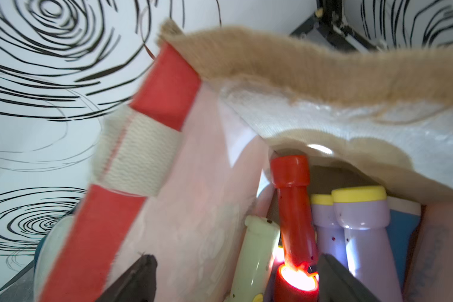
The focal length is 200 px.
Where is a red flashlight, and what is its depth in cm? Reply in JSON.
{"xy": [289, 168], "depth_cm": 22.9}
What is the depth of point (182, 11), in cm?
27.4
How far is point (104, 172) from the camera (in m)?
0.104
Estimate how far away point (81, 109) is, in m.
0.321
